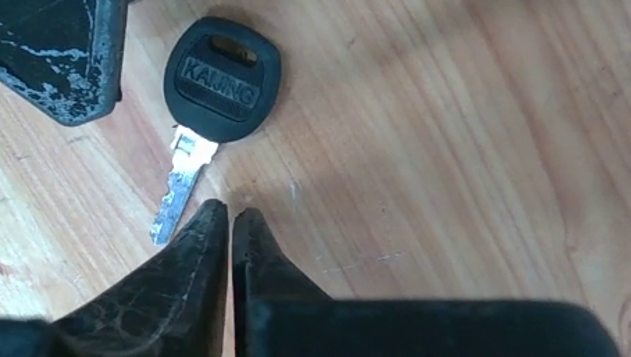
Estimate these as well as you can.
Query: Estimate the distance between the camera and pixel (476, 167). Answer in meters. Leave out the unit.
Result: 0.147
Query: Find the distance between pixel (615, 200) and the camera. Answer in meters. Leave out the unit.
Result: 0.148
Query: Camera-wise, pixel (116, 79) or pixel (138, 132), which is closer?
Result: pixel (116, 79)
Query: For this image, determine the depth of pixel (502, 210). Answer in meters. Leave out the unit.
Result: 0.150
Query: What's the depth to pixel (88, 9) in meters? Leave out the unit.
Result: 0.088
Query: What is the direct line distance between pixel (615, 200) and pixel (88, 9) in meters? Leave out the unit.
Result: 0.125
Query: How far off is pixel (149, 252) from whoever took this picture in meters? Leave out the unit.
Result: 0.162
